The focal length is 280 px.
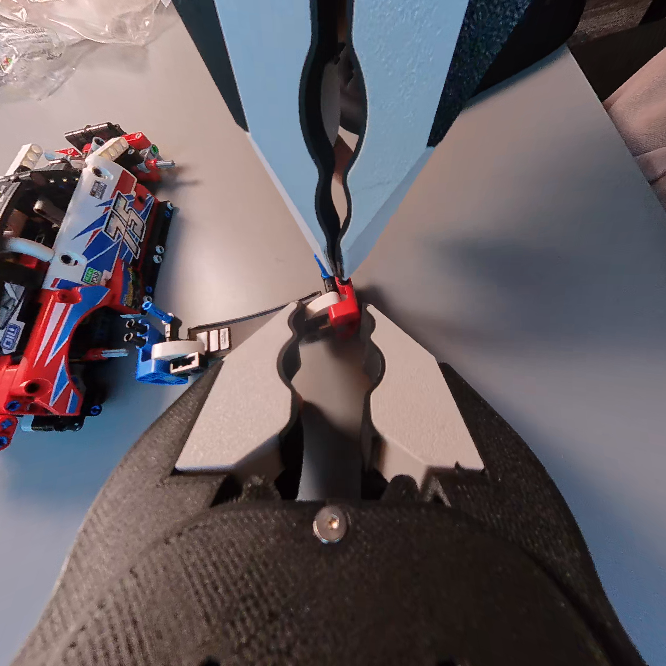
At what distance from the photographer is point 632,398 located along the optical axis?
0.12 m

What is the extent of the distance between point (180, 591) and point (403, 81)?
11.5cm

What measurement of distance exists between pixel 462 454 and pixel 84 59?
1.804 ft

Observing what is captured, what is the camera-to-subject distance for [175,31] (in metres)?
0.31

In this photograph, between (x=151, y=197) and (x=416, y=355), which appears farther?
(x=151, y=197)

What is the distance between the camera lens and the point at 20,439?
0.18m

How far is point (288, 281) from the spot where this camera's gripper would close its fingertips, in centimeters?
4.2

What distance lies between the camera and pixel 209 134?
241 millimetres

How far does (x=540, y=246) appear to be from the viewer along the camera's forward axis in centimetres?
15.2

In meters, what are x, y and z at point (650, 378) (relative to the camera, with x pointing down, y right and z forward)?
(0.020, 0.139, 0.122)

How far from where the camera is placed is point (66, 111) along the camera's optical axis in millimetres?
303

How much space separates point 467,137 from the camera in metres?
0.18

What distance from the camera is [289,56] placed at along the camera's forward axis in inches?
2.86

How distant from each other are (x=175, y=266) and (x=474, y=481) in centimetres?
21.6

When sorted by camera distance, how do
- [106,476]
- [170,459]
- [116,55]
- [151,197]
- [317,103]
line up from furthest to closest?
[116,55]
[151,197]
[106,476]
[317,103]
[170,459]

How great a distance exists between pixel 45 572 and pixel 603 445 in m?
0.28

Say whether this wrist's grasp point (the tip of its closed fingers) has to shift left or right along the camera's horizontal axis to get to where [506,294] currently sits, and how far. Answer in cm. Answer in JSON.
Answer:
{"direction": "right", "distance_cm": 9.1}

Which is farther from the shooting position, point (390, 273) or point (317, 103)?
point (390, 273)

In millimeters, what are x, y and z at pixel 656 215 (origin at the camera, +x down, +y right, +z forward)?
(-60, 166, 144)

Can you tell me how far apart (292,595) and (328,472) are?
0.324 feet

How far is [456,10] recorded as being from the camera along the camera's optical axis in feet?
0.20

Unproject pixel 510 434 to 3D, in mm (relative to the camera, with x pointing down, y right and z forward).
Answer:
(26, 45, 71)

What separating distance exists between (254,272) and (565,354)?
17.7 centimetres

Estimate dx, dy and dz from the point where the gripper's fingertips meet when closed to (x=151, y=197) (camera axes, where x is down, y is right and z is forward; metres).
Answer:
(-0.087, -0.136, 0.057)

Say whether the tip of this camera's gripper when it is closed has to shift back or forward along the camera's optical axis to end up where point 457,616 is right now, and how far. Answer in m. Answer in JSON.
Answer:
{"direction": "back", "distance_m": 0.112}

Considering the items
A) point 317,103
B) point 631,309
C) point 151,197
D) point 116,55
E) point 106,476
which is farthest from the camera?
point 116,55

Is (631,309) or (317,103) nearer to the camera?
(317,103)
